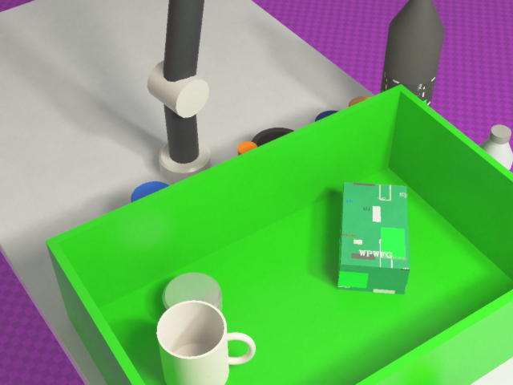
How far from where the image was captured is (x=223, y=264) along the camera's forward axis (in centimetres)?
121.7

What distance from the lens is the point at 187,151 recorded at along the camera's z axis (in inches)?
51.55

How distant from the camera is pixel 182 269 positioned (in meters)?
1.210

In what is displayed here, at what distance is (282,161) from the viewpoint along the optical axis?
118.9cm

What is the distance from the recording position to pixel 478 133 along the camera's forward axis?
2387 mm

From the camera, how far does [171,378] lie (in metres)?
1.037

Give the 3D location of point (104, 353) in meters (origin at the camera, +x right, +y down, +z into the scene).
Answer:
(-0.187, 0.198, 0.974)

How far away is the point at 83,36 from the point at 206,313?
0.819m

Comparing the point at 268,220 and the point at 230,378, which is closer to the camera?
the point at 230,378

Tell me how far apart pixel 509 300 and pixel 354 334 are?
246 millimetres

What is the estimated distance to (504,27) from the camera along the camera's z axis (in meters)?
2.776

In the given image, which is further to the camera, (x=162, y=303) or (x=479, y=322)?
(x=162, y=303)

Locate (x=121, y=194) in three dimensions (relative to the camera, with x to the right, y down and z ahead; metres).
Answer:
(-0.226, 0.003, 1.327)

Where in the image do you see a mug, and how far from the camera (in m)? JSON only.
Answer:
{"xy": [197, 338], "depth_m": 1.106}

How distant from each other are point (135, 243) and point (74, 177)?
0.966 ft

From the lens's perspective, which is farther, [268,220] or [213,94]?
[213,94]

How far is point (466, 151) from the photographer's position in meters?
1.165

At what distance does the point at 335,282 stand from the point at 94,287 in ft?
1.166
